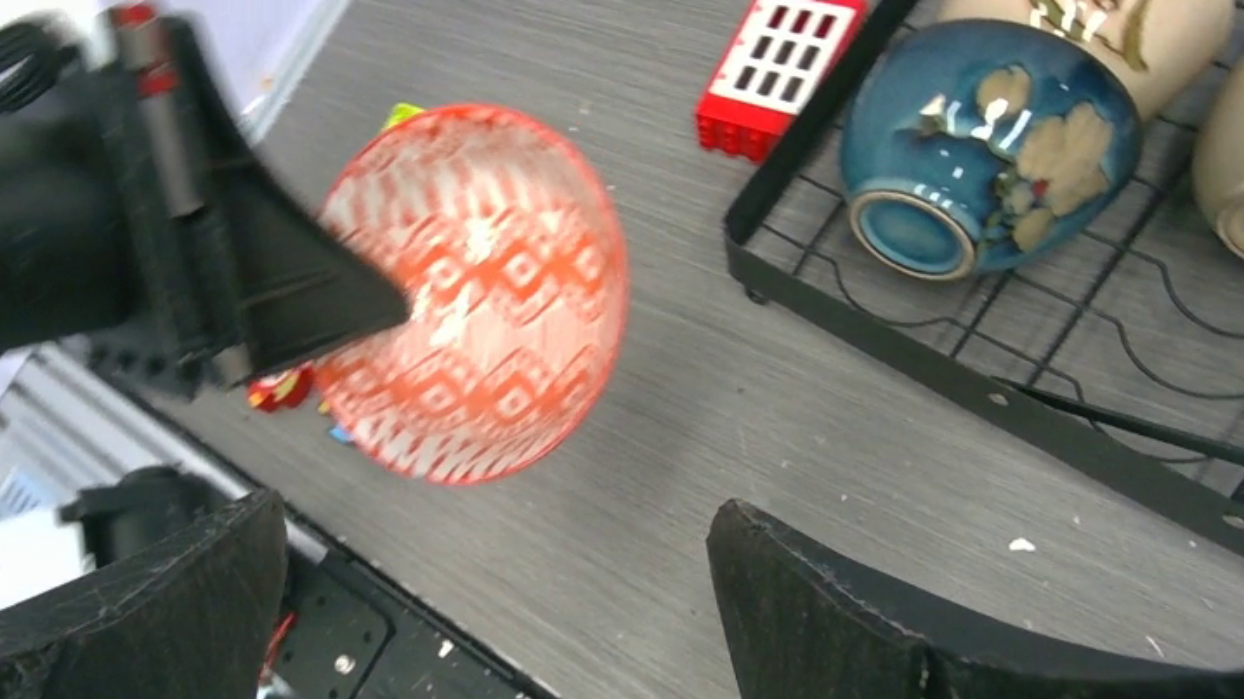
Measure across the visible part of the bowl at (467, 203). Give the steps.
True size ~ 11.8 cm
Edge pixels: (464, 482), (481, 104)
Size in the image = sqrt((481 - 464)**2 + (482 - 104)**2) = 378 px
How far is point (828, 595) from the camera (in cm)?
9.6
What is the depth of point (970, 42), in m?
0.304
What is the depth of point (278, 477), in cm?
51.3
